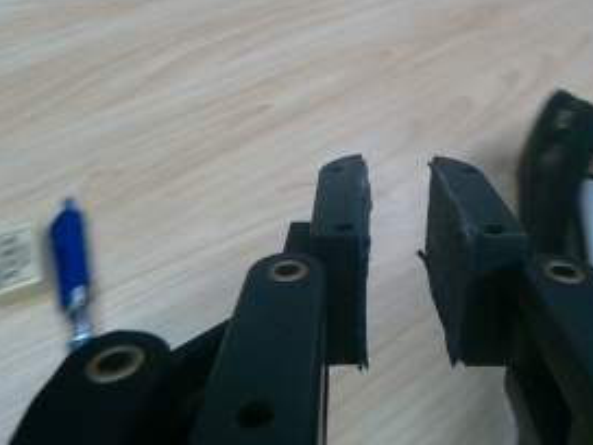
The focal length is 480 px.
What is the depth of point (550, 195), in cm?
19.3
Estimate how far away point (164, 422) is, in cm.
5.6
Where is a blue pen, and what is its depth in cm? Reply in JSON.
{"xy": [68, 241], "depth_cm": 21.8}
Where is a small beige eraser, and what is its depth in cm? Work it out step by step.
Pixel: (14, 275)
Opposite edges: (9, 231), (18, 298)
Size in the image = sqrt((18 - 9)^2 + (298 - 231)^2) = 68 px
True size: about 3.2 cm
Depth = focal length * true size / size in the image = 480 * 3.2 / 68 = 22.6 cm
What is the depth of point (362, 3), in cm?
36.2
